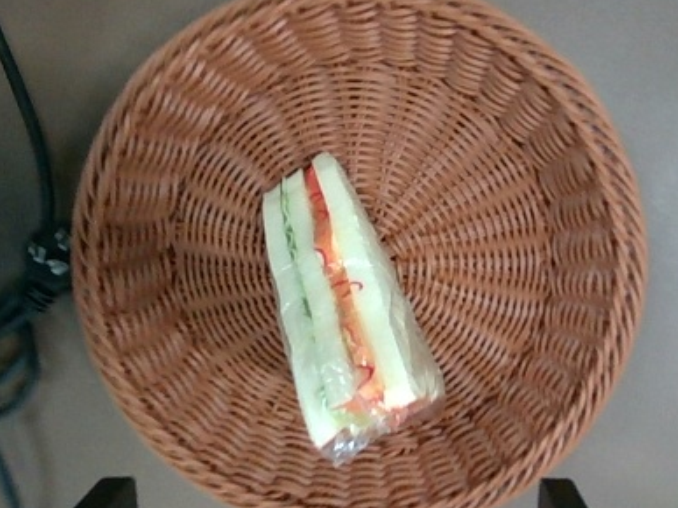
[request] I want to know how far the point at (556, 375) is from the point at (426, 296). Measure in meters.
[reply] 0.083 m
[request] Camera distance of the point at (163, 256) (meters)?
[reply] 0.395 m
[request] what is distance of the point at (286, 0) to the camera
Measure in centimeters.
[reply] 32.6 cm
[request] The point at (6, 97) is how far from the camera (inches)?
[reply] 16.1 in
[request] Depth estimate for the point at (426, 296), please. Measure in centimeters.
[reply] 38.0 cm
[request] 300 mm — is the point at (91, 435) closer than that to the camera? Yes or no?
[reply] no
